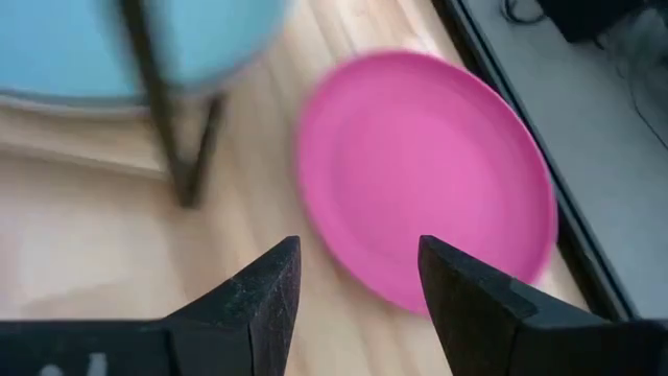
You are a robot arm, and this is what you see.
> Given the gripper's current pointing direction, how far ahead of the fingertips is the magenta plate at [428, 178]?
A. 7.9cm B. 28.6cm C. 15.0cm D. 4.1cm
C
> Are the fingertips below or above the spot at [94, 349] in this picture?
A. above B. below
A
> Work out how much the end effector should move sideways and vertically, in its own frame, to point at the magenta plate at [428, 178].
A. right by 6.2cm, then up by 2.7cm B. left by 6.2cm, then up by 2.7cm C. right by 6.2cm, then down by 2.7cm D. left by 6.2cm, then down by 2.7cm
C
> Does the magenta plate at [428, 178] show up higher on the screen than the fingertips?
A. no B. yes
B
